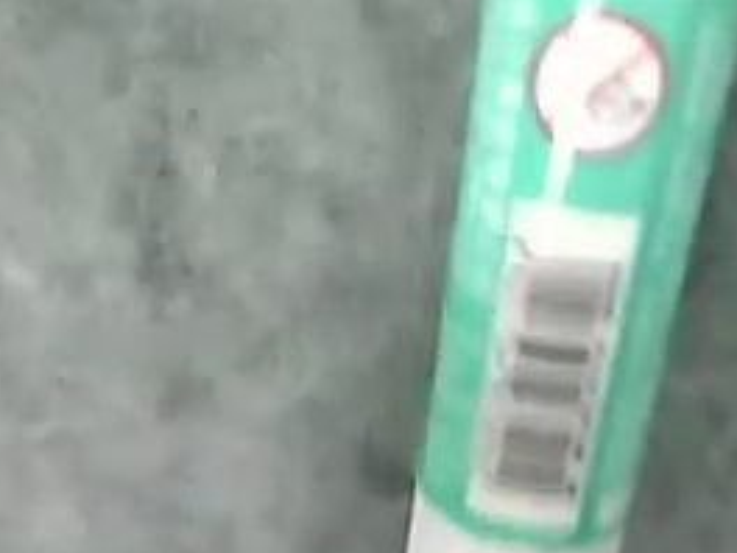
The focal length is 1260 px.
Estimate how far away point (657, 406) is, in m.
0.126
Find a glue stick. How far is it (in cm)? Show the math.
Pixel: (582, 196)
Endpoints: (462, 183), (692, 225)
Span in the image = sqrt((692 - 462)^2 + (225 - 183)^2) = 234 px
Real span: about 1.9 cm
Distance = focal length * real span / span in the image = 1260 * 1.9 / 234 = 10.2 cm
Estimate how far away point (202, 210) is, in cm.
12.0
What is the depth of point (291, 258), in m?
0.122
